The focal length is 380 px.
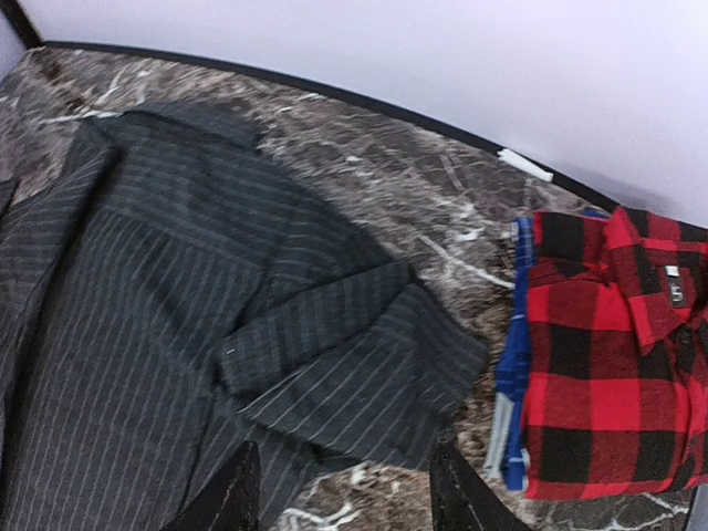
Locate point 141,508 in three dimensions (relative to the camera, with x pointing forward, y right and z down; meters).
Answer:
(0.232, -0.164, 0.195)

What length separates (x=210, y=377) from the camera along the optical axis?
0.876ft

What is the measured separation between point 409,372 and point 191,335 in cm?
16.9

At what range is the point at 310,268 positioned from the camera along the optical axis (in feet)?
0.975

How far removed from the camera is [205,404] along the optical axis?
0.264 m

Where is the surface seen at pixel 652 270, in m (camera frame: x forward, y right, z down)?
(0.229, 0.241, 0.003)

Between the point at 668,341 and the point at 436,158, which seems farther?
the point at 436,158

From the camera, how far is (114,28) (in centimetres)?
39.7

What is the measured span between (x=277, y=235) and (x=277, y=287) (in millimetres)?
44

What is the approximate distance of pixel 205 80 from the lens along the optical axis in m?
0.378

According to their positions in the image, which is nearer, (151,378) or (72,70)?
(151,378)

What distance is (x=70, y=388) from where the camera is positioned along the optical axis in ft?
0.850

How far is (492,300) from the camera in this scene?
0.308 metres

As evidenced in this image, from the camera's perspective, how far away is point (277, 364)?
255 mm

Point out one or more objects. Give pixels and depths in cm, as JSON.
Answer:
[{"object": "red-and-black plaid shirt", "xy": [614, 354], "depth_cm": 21.8}, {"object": "blue cloth", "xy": [511, 383], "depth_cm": 25.8}]

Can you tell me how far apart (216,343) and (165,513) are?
5.89 inches

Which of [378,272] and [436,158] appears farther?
[436,158]

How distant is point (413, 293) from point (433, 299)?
0.026 metres
